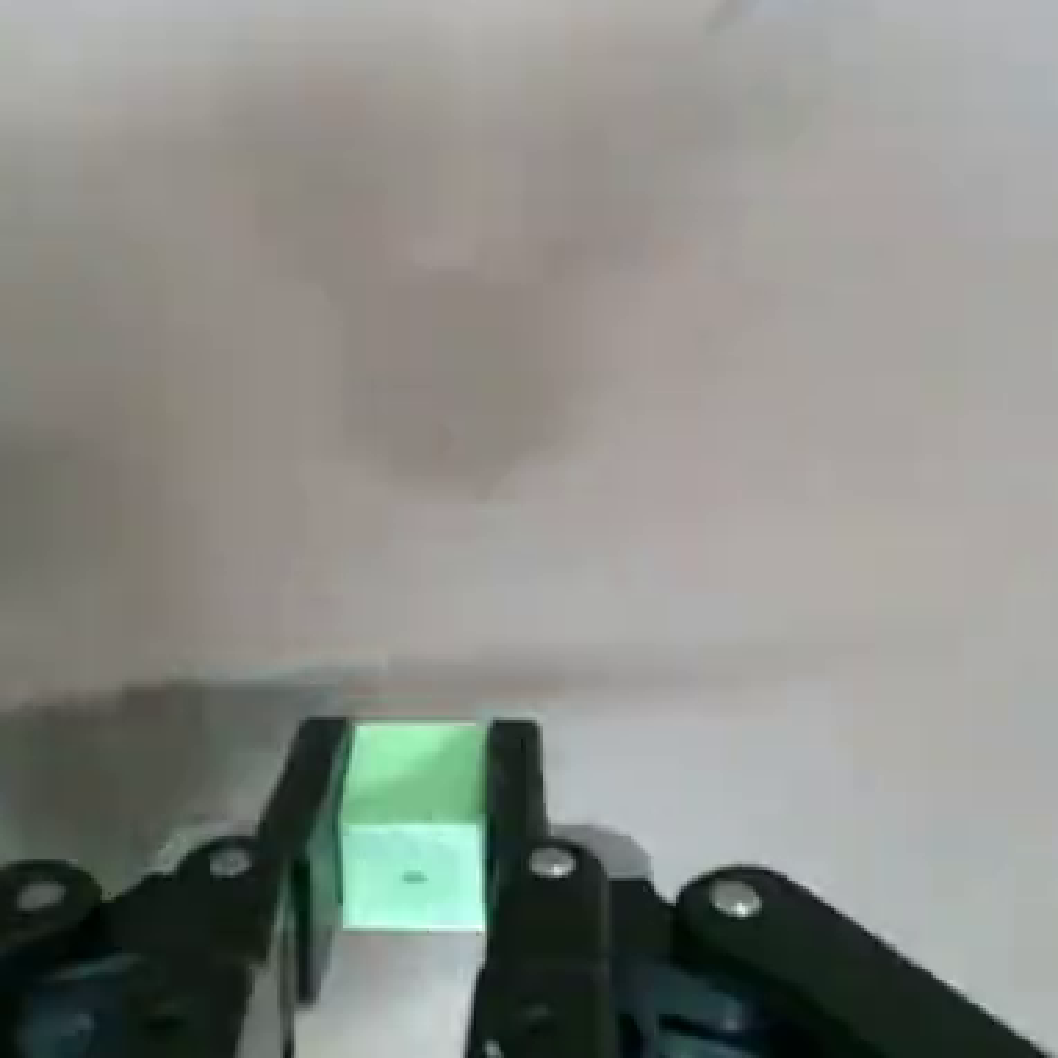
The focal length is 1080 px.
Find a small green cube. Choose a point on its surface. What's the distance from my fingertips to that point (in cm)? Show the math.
Where the fingertips would meet: pixel (424, 779), depth ≈ 15.6 cm
Small green cube: pixel (411, 823), depth ≈ 12.8 cm
Forward = object depth - fingertip depth = 12.8 - 15.6 = -2.8 cm
Right of the fingertips ≈ 0.0 cm
Down from the fingertips ≈ -0.4 cm
Straight-line distance = √(forward² + right² + down²) = √((-2.8)² + 0.0² + (-0.4)²) = 2.8 cm
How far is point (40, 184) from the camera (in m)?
0.165
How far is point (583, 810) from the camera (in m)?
0.207
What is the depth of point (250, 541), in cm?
18.6
